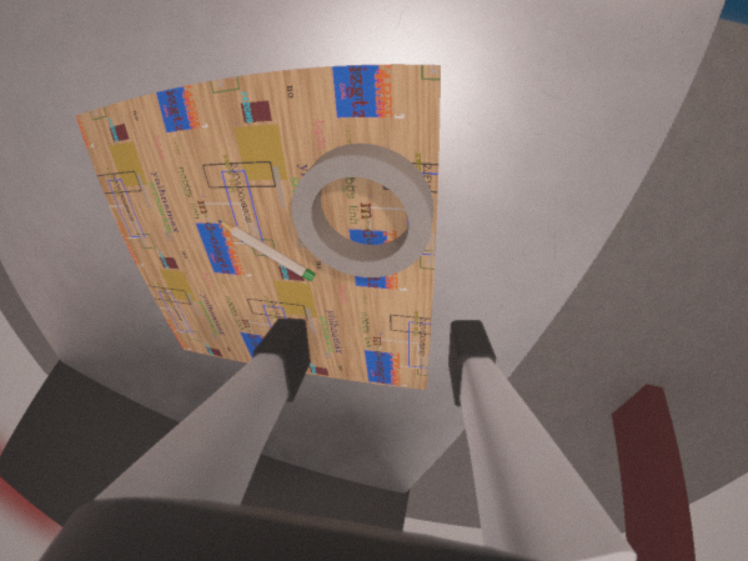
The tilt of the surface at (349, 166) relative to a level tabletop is 0°.
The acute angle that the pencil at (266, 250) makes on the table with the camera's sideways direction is 31°.
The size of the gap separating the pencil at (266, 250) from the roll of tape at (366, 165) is 3.7 centimetres.
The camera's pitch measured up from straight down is 43°.
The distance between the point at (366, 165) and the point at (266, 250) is 14.2 centimetres.
